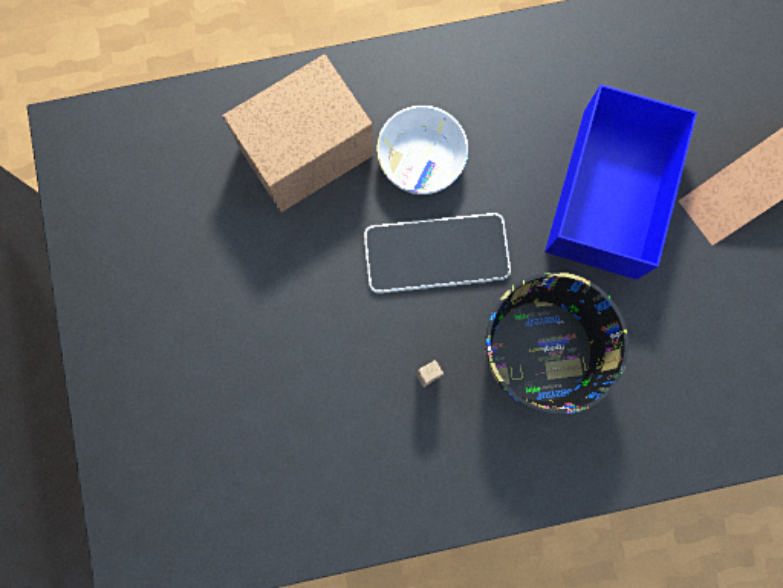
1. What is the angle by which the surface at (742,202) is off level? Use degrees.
32°
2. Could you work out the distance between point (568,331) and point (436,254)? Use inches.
6.2 inches
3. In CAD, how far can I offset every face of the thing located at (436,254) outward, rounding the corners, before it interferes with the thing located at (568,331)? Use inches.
1.1 inches
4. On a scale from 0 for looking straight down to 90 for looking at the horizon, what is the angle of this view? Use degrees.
10°
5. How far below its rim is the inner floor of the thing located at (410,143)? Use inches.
1.2 inches
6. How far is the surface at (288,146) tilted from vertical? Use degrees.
90°
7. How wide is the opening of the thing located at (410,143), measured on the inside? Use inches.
3.6 inches
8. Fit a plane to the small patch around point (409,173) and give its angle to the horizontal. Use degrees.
0°
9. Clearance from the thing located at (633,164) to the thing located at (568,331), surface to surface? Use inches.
1.5 inches
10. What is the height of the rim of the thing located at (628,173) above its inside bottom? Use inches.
2.5 inches
